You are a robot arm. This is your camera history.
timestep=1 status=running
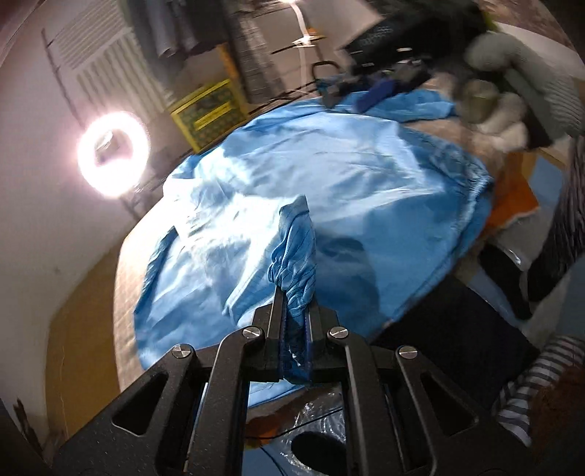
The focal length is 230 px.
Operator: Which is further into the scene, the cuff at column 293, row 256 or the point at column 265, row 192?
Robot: The point at column 265, row 192.
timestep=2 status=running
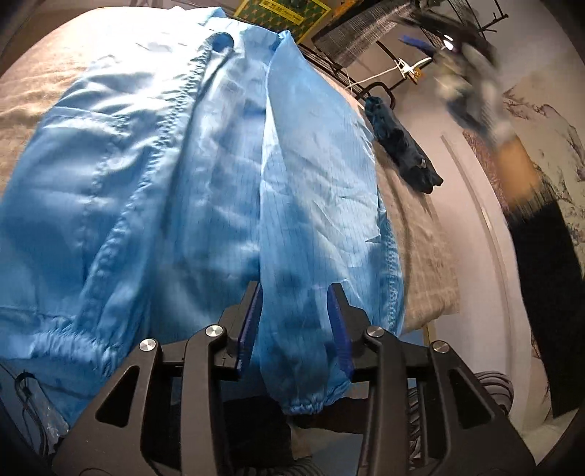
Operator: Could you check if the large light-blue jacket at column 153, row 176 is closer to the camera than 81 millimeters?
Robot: No.
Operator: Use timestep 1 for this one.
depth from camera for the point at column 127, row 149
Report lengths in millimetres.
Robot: 548 millimeters.
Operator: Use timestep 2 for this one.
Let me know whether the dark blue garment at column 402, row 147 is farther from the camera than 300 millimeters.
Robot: Yes.
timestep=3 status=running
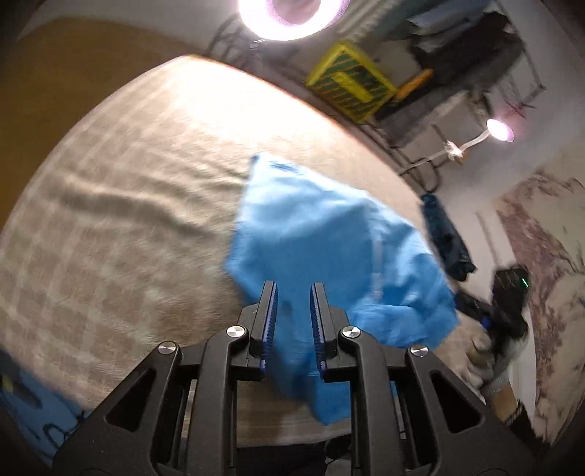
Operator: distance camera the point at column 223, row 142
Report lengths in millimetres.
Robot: 283 millimeters.
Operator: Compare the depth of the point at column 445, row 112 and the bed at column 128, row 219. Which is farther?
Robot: The point at column 445, row 112.
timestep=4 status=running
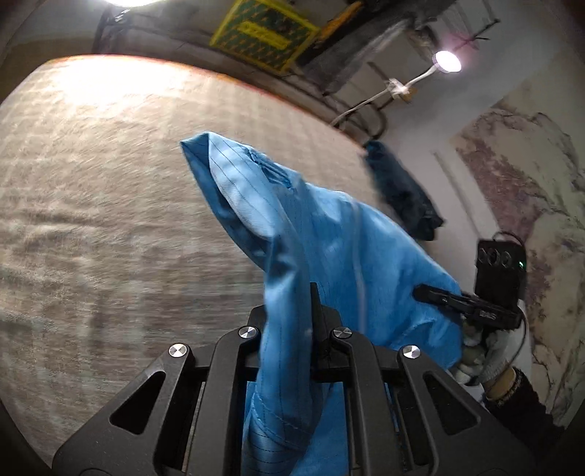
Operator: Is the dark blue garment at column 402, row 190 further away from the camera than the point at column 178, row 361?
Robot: Yes.
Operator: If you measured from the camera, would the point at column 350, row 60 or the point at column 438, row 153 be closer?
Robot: The point at column 350, row 60.
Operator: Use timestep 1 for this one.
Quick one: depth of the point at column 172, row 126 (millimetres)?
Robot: 955 millimeters.
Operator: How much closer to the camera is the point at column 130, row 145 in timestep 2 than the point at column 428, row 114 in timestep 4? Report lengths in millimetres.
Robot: 1037 millimeters.
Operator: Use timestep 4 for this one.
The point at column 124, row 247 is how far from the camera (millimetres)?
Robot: 142 millimeters.
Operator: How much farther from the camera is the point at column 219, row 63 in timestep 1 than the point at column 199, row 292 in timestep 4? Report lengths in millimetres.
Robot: 778 millimeters.
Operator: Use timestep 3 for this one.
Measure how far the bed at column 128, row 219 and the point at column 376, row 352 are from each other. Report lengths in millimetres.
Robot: 220 millimeters.
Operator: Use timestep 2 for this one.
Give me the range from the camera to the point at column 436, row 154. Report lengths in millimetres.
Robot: 1110 millimeters.
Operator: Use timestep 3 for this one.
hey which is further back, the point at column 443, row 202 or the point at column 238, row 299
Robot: The point at column 443, row 202.
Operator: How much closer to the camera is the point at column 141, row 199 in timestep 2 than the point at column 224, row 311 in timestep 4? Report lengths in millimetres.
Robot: 62 millimeters.
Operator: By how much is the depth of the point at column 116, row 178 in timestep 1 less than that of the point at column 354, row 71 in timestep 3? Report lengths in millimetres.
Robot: 236 millimeters.
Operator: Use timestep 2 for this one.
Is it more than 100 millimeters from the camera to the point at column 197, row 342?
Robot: No.
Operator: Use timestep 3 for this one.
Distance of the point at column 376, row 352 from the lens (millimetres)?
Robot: 66 millimeters.
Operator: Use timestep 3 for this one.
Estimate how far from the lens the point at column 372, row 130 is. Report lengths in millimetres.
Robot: 1080 millimeters.
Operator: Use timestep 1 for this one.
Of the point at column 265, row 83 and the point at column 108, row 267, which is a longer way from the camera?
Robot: The point at column 108, row 267.
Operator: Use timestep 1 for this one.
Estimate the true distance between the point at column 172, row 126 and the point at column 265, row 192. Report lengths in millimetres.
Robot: 985 millimeters.
